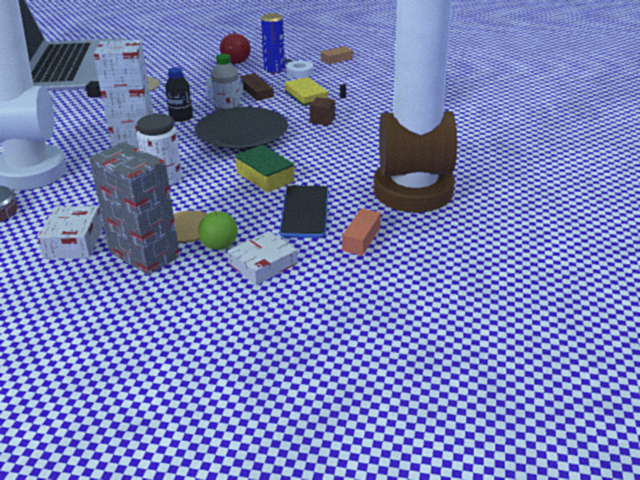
**In this photo, does the block at [361, 231] lie less than 2m from the point the shot was taken from? Yes or no?**
yes

**In this photo, does the surface at [416, 177] lie less than 2m from the point the shot was taken from? Yes or no?**
yes

**In this photo, does the sponge at [305, 90] lie less than 1m from the point the shot was taken from? Yes or no?**
no

